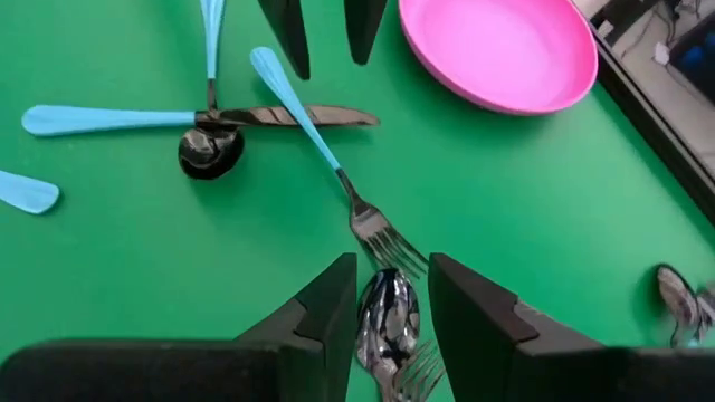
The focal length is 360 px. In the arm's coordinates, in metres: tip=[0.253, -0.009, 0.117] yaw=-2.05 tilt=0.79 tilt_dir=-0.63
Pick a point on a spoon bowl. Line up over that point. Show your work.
Spoon bowl: pixel (387, 315)
Where the gripper would land: (345, 315)
Error right in the picture ~ 0.024 m
Error up in the picture ~ -0.001 m
Picture right, in the arm's axes = (cos(yaw), sin(yaw)) = (cos(-2.05), sin(-2.05)) = (-0.461, -0.887)
Picture up, in the arm's axes = (-sin(yaw), cos(yaw)) = (0.887, -0.461)
Move = error right * picture right + error up * picture up = 0.024 * (-0.461, -0.887) + (-0.001) * (0.887, -0.461) = (-0.012, -0.021) m
Target = tip + move = (0.253, -0.009) + (-0.012, -0.021) = (0.241, -0.030) m
Length of the move = sqrt((-0.012)**2 + (-0.021)**2) = 0.024 m
Lined up already (within 0.02 m)? 0.024 >= 0.02, so no
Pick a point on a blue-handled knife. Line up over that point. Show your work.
Blue-handled knife: pixel (268, 117)
Where the gripper would land: (345, 315)
Error right in the picture ~ -0.058 m
Error up in the picture ~ 0.132 m
Picture right, in the arm's axes = (cos(yaw), sin(yaw)) = (cos(-2.05), sin(-2.05)) = (-0.461, -0.887)
Picture up, in the arm's axes = (-sin(yaw), cos(yaw)) = (0.887, -0.461)
Move = error right * picture right + error up * picture up = -0.058 * (-0.461, -0.887) + 0.132 * (0.887, -0.461) = (0.144, -0.009) m
Target = tip + move = (0.253, -0.009) + (0.144, -0.009) = (0.397, -0.018) m
Length of the move = sqrt(0.144**2 + (-0.009)**2) = 0.144 m
Lined up already (within 0.02 m)? 0.144 >= 0.02, so no
